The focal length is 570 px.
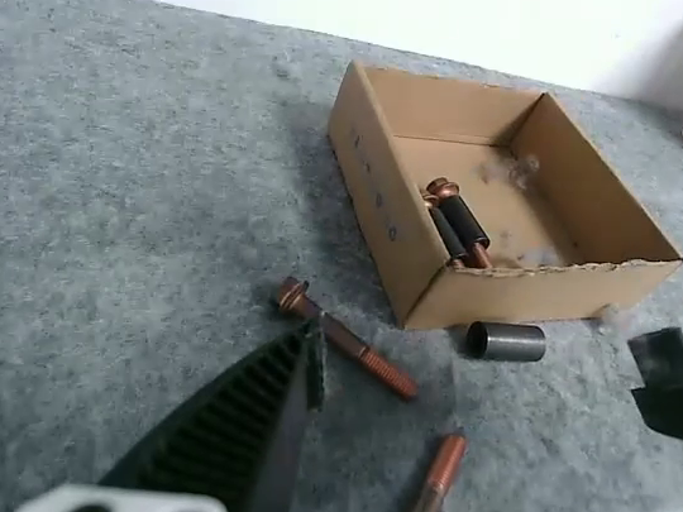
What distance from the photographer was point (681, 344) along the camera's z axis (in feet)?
0.63

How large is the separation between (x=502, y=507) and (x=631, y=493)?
2.60 inches

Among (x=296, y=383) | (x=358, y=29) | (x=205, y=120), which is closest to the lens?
(x=296, y=383)

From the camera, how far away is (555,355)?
0.29 m

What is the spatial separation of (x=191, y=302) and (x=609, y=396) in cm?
20.5

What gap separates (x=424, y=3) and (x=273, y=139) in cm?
20.4

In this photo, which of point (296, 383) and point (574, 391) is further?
point (574, 391)

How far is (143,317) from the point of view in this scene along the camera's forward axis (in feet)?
0.77

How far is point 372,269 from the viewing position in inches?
11.53

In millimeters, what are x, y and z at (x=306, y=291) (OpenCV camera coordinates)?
(-16, 17, 270)

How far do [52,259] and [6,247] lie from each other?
0.02m

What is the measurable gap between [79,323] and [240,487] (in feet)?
0.54

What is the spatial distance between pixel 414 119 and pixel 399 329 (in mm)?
163

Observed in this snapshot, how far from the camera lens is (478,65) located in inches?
20.09

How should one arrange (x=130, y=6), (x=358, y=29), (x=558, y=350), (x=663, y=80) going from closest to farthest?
(x=558, y=350), (x=130, y=6), (x=358, y=29), (x=663, y=80)

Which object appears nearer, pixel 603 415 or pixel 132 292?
pixel 132 292

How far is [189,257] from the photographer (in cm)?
26.4

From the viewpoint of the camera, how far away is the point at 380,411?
0.24 m

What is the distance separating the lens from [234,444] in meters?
0.09

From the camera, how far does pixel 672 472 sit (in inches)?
10.27

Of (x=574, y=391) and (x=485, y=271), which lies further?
(x=574, y=391)

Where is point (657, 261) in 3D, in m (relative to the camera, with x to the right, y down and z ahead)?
(0.170, 0.003, 0.304)

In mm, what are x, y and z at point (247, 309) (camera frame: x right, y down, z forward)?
(-41, 23, 253)
